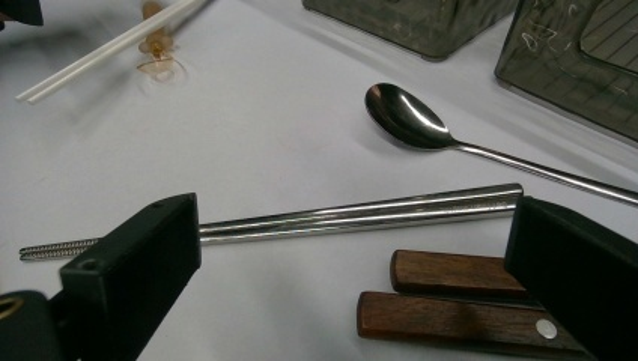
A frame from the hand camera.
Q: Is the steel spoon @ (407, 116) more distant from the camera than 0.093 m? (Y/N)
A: Y.
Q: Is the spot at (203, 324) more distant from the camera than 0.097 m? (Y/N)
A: Y.
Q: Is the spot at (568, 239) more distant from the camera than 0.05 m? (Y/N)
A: Y.
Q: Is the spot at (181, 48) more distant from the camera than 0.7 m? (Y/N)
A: N.
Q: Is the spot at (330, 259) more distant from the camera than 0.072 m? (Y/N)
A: Y.
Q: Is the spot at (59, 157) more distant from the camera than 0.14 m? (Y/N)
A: Y.
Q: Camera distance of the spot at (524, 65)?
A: That's 0.18 m.
